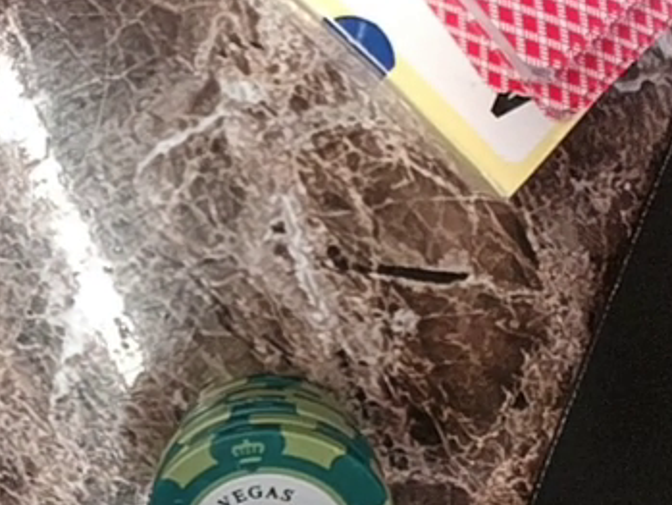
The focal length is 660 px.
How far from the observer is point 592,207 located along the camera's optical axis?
4.79 inches

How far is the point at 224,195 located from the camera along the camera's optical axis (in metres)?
0.118

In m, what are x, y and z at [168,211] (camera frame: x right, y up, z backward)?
(-0.031, 0.008, -0.118)

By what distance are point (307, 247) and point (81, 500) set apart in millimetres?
71

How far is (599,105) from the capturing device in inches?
4.69

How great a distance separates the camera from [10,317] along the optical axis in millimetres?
119

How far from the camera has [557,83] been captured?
0.091m

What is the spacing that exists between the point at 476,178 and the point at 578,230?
0.031m

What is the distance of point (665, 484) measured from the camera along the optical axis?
12.8 cm

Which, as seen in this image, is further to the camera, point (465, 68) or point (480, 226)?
point (480, 226)

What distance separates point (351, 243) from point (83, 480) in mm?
73

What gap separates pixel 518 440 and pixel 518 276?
33 millimetres

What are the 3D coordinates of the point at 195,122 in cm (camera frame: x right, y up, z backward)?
(-2.5, 2.4, -11.6)

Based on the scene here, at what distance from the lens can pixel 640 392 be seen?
0.125m

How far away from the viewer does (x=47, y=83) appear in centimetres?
11.3

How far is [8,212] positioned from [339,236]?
6.4 centimetres

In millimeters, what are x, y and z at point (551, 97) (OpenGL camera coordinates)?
(32, 22, -91)

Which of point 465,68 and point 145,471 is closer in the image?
point 465,68

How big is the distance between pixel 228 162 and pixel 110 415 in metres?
0.055

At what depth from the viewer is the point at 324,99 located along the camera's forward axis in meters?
0.117

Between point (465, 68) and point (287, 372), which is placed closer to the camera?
point (465, 68)
